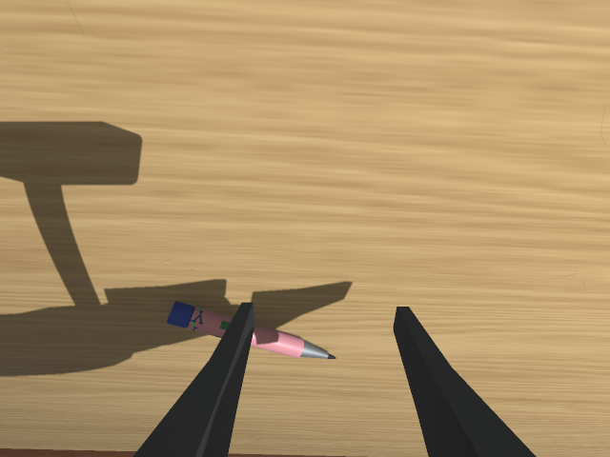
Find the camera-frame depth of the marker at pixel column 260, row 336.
Approximately 0.239 meters.
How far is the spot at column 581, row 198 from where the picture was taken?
The depth is 0.159 meters.
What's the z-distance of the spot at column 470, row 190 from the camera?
The depth is 0.157 meters.
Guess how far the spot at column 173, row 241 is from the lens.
I'd say 0.184 meters.
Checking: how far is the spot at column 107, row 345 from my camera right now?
0.279 meters, roughly.
